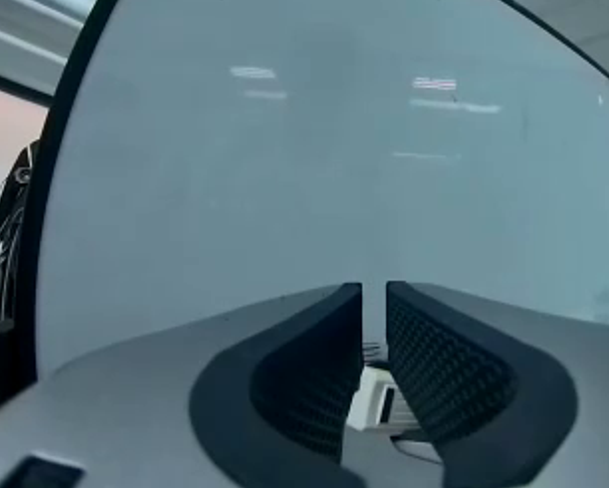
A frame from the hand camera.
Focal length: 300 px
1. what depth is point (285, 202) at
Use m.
Around 0.279m.
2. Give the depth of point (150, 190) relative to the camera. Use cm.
It's roughly 24.8cm from the lens.
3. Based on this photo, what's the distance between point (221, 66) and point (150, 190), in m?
roughly 0.128m
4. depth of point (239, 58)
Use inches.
It's 9.9in away.
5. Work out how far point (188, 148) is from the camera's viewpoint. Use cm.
25.2cm, roughly.
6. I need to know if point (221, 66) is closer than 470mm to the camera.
yes
